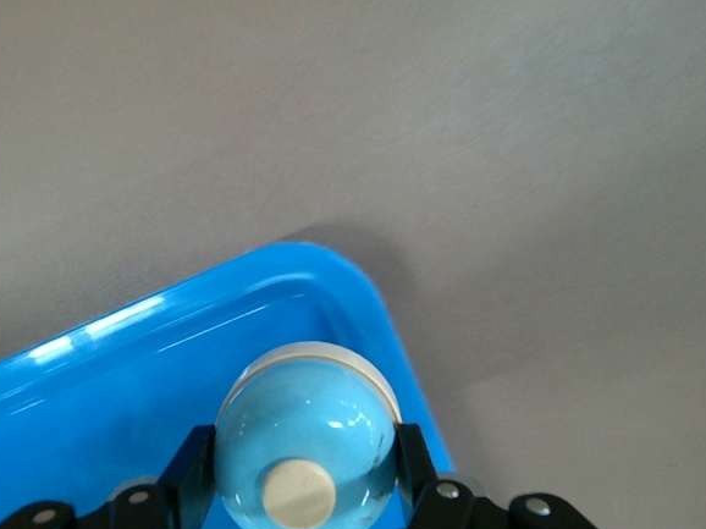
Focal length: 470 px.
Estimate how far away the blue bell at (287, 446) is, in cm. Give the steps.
Physical span: about 5.2 cm
Edges: (215, 442), (394, 454)
Span in the image = sqrt((394 - 215)^2 + (454 - 442)^2) = 179 px
Distance from the camera = focal length * physical span / span in the image = 470 * 5.2 / 179 = 13.7 cm
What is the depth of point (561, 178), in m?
0.198
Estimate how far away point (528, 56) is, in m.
0.193
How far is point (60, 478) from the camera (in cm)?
21.8
